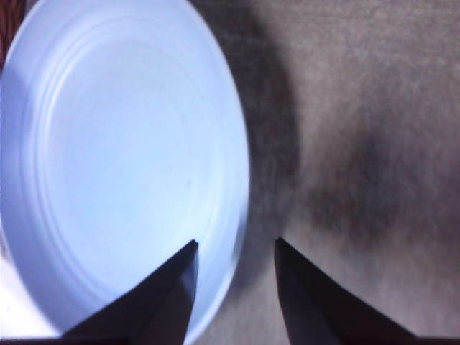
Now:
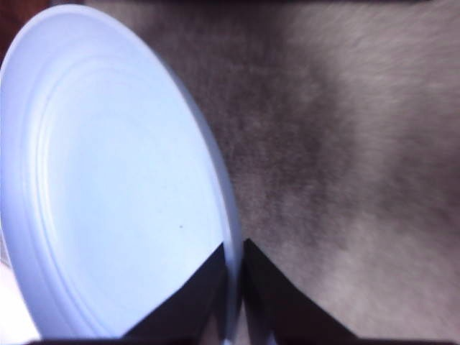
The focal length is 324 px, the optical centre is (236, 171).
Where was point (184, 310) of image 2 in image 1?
on the gripper
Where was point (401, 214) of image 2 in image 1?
[413, 218]
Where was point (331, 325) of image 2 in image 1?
on the gripper
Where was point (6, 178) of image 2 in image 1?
out of view
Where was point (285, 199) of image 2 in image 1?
[281, 192]
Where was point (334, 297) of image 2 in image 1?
hidden
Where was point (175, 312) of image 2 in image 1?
on the gripper
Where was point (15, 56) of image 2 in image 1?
out of view
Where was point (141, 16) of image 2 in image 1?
out of view
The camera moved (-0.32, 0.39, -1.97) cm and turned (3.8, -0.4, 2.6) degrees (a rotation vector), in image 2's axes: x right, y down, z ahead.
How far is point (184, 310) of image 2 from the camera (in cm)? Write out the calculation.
In image 1: it moves with the camera, so can't triangulate
Depth by eye ≈ 7.5 cm
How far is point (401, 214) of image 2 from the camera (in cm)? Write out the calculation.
In image 1: (413, 218)
Lens distortion: small
With the camera's turn undone = (413, 218) rotated by (-3.8, 0.4, -2.6) degrees = (420, 232)
Parallax in x = 420 - 401 = 19 px
Pixels from centre = 420 - 236 = 184 px
Depth = (focal length * move right - pixels from centre * move ahead) / parallax = (324 * (-0.32) - 184 * (-1.97)) / 19 = (-103.68 - (-362.48)) / 19 = 258.8 / 19 = 13.6 cm
